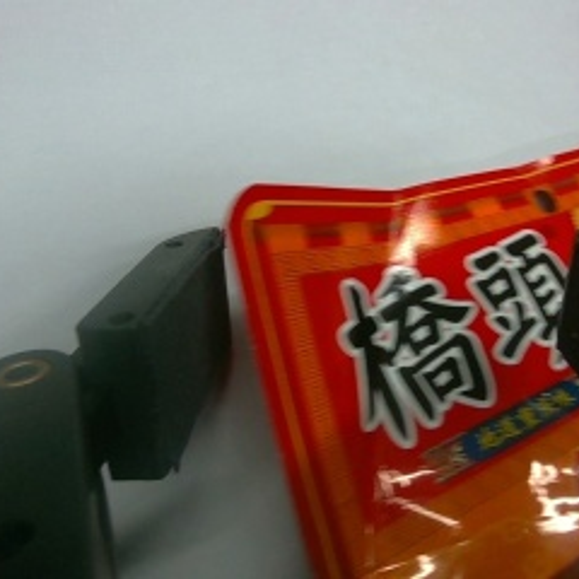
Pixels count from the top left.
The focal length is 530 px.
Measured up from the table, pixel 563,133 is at 0 mm.
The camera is 99 mm above the table.
